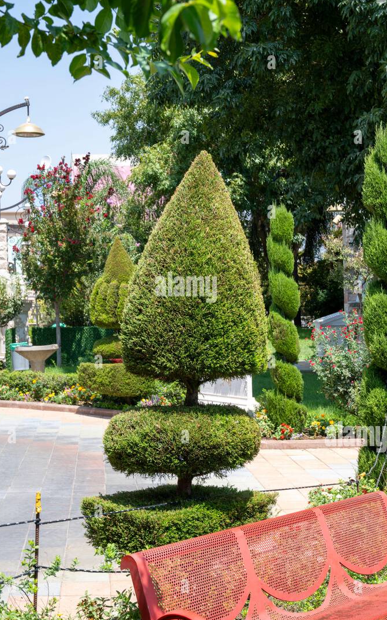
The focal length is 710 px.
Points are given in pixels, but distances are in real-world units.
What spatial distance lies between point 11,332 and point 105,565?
17609mm

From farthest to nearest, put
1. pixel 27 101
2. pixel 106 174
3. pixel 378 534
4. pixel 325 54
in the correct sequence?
pixel 106 174 → pixel 325 54 → pixel 27 101 → pixel 378 534

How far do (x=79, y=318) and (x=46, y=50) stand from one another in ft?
72.5

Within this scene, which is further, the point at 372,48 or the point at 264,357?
the point at 372,48

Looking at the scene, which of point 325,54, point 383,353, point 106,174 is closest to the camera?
point 383,353

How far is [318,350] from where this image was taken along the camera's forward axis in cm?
1286

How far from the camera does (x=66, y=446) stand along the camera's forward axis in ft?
37.1

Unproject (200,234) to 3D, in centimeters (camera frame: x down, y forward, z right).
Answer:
(-59, 550, 5)

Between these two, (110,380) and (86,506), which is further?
(110,380)

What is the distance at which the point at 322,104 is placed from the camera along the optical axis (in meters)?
15.0

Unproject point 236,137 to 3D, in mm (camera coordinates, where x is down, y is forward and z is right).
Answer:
(-4280, 17602, 1054)

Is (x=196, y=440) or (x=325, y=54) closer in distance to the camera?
(x=196, y=440)

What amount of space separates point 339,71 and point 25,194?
27.6 feet

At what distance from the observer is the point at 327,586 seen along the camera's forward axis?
176 inches

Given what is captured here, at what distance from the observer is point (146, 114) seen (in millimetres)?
27481

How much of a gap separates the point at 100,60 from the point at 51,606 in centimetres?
324

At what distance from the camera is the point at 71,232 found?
61.3 ft

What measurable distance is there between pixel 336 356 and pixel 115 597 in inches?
313

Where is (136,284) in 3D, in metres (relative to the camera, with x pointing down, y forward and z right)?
(-0.20, 5.60, -0.45)

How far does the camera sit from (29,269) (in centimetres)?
1888

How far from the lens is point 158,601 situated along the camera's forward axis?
3.64 meters

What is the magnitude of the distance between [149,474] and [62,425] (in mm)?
8133

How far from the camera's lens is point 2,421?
44.8 feet
